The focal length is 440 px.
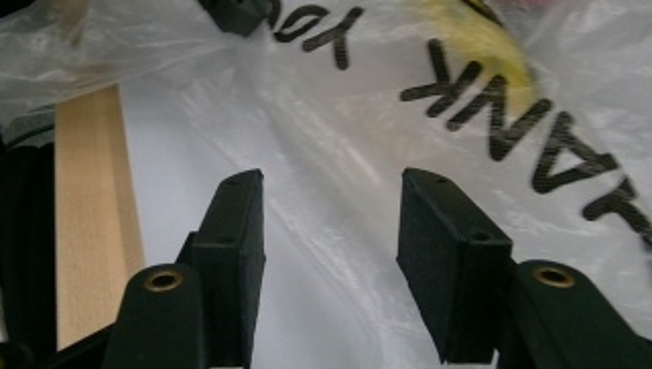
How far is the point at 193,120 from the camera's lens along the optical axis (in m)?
0.228

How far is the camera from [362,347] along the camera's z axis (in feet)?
0.555

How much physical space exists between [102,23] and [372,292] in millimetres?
202

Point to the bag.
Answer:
(476, 134)

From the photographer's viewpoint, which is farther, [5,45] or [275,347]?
[5,45]

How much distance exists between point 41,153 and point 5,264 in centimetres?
8.6

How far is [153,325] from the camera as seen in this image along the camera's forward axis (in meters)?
0.060

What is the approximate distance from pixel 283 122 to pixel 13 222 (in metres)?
0.172

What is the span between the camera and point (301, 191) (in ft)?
0.686

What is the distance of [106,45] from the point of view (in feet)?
0.771

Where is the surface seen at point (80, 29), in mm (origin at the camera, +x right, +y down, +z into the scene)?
(-137, -86, 234)

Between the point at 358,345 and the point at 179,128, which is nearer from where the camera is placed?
the point at 358,345

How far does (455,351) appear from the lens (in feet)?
0.284

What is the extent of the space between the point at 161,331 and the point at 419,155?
0.180 metres

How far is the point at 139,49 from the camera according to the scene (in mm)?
236

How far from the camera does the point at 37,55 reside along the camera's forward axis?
23.4cm

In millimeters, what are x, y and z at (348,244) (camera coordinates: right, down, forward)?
(9, 26, 195)

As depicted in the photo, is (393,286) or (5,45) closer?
(393,286)
